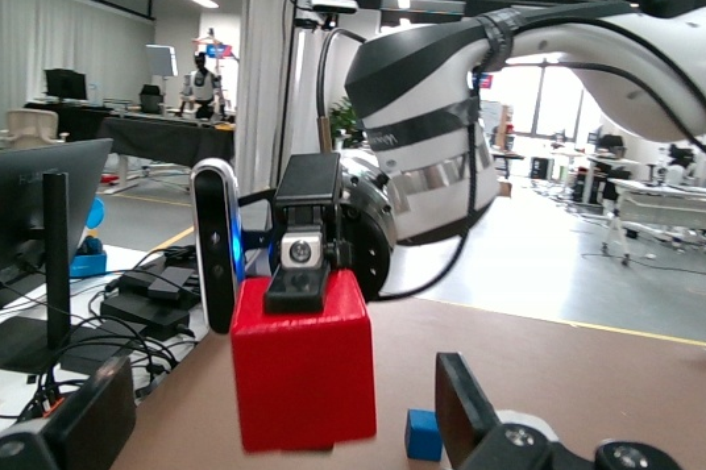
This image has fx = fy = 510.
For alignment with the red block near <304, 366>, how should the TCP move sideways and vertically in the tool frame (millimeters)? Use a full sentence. The horizontal and vertical correction to target the red block near <304, 366> is 4 mm to the right and 32 mm down.
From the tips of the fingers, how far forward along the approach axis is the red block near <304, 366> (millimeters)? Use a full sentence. The approach depth from the fingertips to the red block near <304, 366> is about 63 mm.
